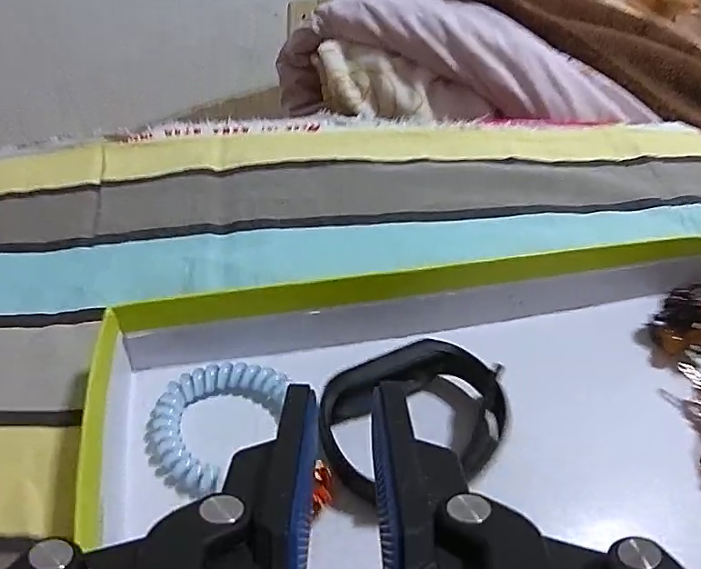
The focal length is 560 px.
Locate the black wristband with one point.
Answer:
(423, 423)

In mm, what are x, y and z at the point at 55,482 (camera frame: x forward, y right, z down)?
(165, -101, 70)

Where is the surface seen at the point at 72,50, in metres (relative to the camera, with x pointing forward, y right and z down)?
(0.980, -0.576, -0.478)

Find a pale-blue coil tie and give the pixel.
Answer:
(205, 423)

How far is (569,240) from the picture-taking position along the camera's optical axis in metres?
0.28

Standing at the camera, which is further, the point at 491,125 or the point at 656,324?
the point at 491,125

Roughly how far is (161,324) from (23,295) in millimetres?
90

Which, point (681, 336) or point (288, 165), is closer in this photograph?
point (681, 336)

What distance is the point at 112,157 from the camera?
310mm

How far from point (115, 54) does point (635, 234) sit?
1113 mm

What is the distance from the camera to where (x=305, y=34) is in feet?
2.06

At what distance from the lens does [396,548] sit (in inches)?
3.03

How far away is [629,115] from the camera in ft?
1.53

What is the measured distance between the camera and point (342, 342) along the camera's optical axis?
21.4 cm

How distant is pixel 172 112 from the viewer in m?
1.23

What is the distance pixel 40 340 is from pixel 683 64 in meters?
0.67

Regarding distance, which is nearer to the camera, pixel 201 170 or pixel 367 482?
pixel 367 482

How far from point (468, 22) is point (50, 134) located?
3.066ft

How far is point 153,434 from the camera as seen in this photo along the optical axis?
18.0cm
